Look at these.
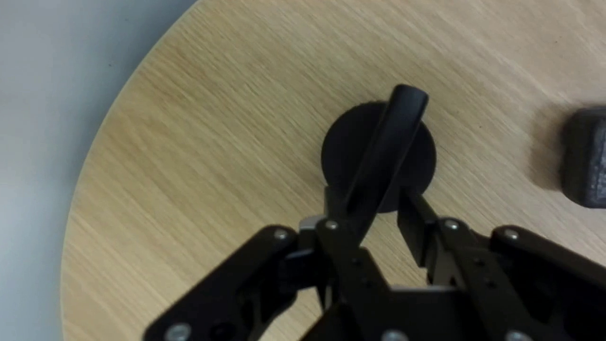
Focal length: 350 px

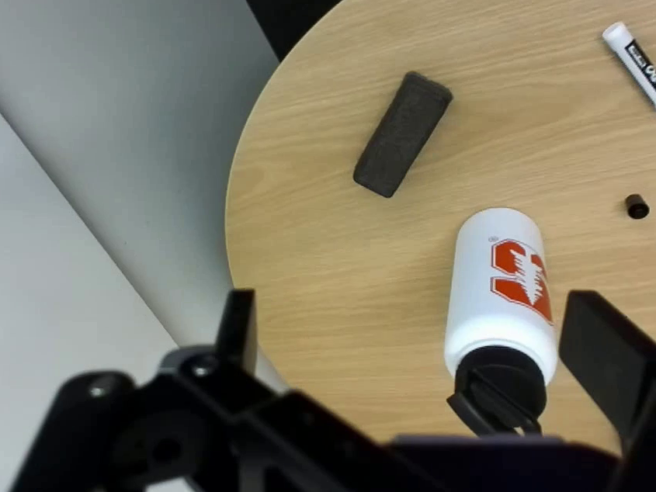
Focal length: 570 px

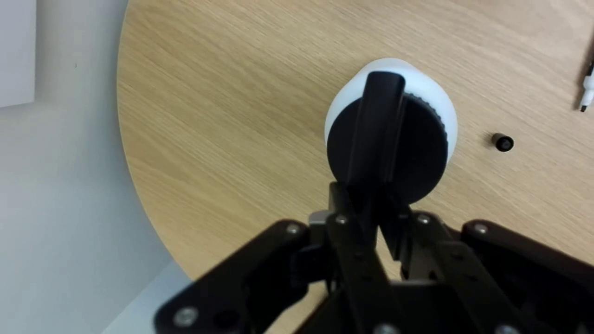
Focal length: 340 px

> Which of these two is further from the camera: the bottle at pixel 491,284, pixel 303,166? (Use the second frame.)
pixel 303,166
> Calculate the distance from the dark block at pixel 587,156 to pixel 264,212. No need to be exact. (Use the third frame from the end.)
192 millimetres
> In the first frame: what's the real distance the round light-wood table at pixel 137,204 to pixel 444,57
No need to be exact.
244 millimetres
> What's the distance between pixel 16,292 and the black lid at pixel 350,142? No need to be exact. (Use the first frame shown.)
335 millimetres
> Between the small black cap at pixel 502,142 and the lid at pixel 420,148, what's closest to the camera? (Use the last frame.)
the lid
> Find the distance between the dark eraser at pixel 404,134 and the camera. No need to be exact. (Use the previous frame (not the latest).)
578 millimetres
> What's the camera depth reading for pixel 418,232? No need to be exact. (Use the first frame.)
139 millimetres
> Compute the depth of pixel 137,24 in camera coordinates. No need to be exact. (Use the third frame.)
451 millimetres
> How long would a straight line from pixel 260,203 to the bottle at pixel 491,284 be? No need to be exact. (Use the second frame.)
301 millimetres
